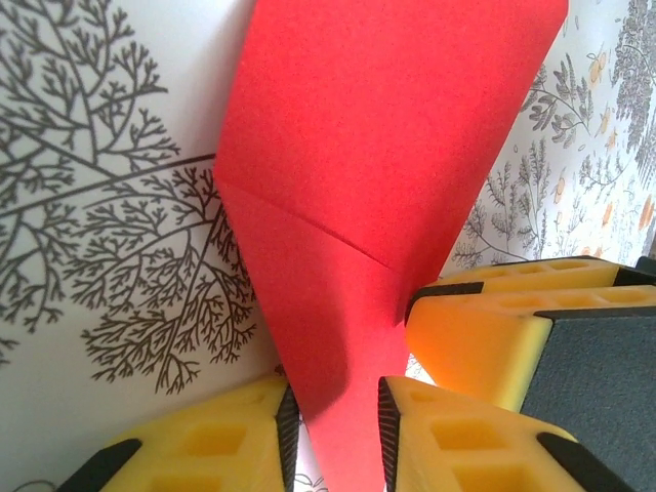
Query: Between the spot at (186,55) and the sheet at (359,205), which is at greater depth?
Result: The sheet at (359,205).
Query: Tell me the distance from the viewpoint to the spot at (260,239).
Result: Somewhere near 8.1 centimeters.
